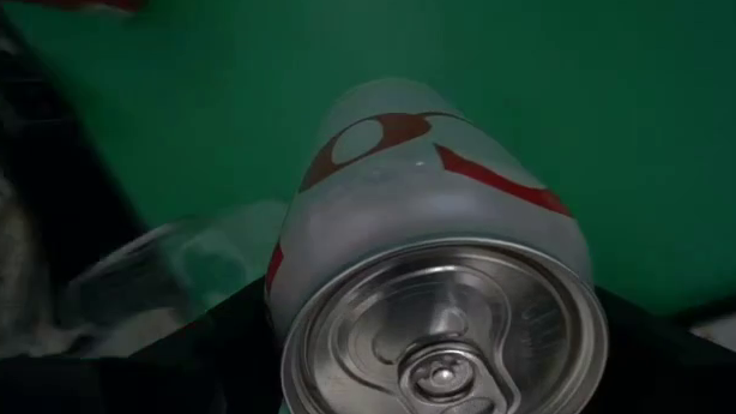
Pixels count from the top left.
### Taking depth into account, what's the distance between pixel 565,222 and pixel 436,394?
38 mm

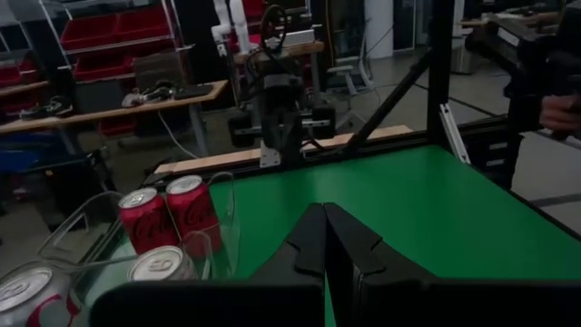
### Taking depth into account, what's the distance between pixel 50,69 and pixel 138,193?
4074 mm

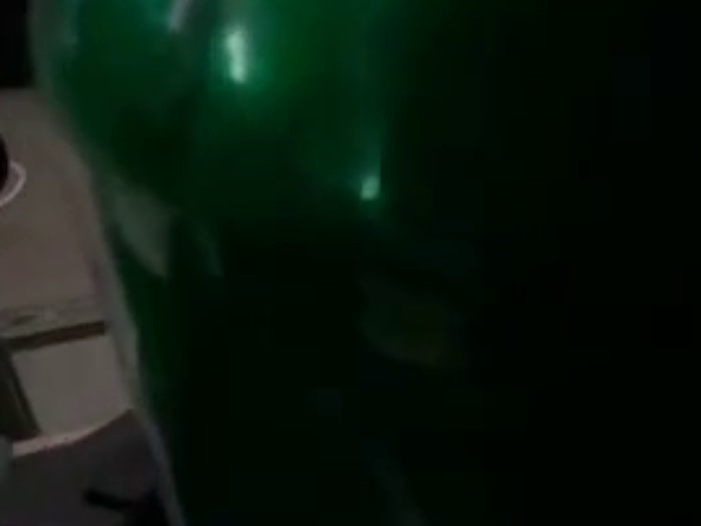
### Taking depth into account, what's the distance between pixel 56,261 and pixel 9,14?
844 mm

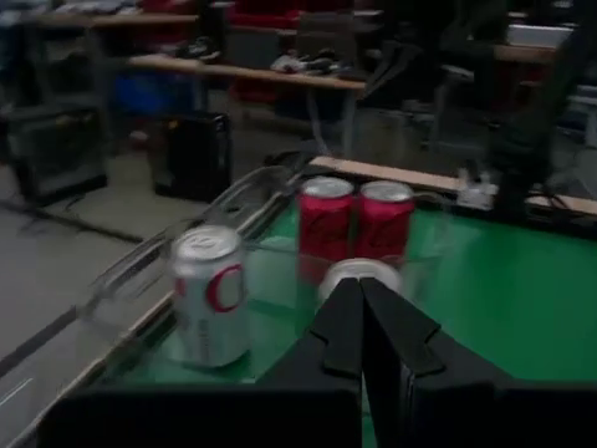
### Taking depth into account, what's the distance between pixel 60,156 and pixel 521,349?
2846 mm

